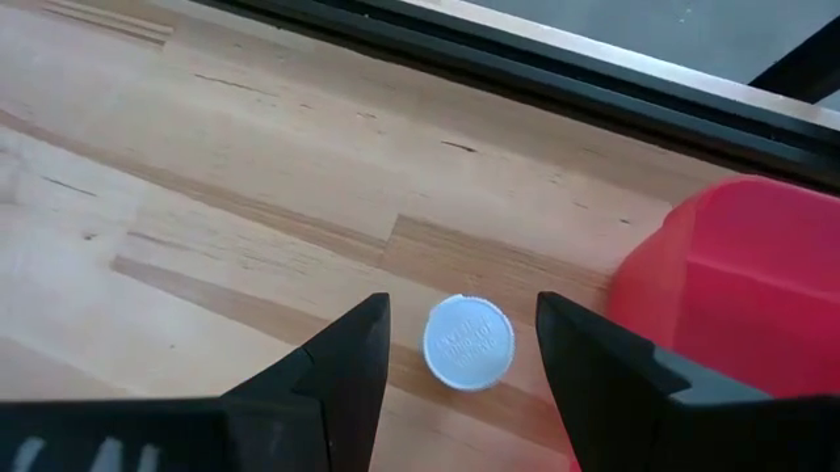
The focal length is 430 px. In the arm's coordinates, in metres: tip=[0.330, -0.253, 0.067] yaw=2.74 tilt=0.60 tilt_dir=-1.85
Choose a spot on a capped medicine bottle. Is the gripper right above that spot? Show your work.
Capped medicine bottle: at (466, 342)
Spot straight below the gripper: (469, 310)
Gap right in the image ≈ -0.001 m
Gap up in the image ≈ -0.009 m
Image right, in the arm's axes = (cos(yaw), sin(yaw)) = (cos(2.74), sin(2.74)) = (-0.920, 0.391)
Image up, in the arm's axes = (-sin(yaw), cos(yaw)) = (-0.391, -0.920)
Move = gap right × image right + gap up × image up = -0.001 × (-0.920, 0.391) + (-0.009) × (-0.391, -0.920) = (0.004, 0.008) m
Goal = tip + move = (0.330, -0.253) + (0.004, 0.008) = (0.334, -0.245) m
Length of the move = √(0.004² + 0.008²) = 0.009 m
Lined up (within 0.02 m)? 0.009 < 0.02, so yes
